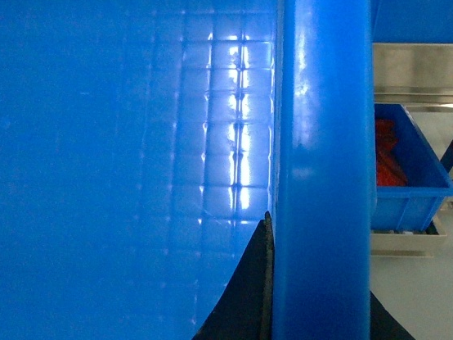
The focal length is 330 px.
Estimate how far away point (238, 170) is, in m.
0.217
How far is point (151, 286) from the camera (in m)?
0.203
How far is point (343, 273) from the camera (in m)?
0.060
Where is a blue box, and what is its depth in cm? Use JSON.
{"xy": [407, 208], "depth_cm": 83.8}
